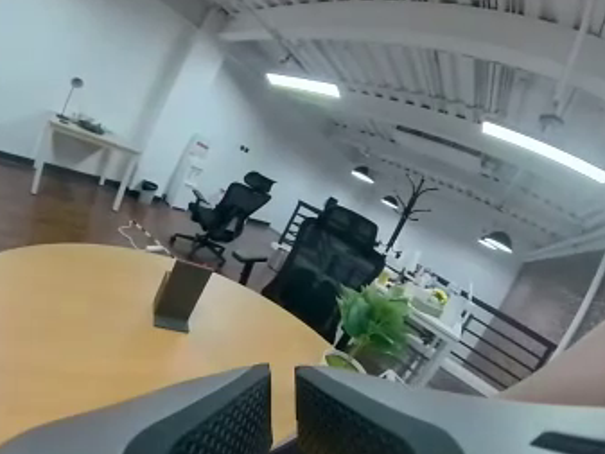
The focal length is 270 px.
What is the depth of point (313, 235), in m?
1.511
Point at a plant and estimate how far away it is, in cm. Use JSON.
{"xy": [374, 318], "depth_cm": 51.3}
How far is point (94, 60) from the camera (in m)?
2.663
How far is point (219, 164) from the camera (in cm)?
488.6
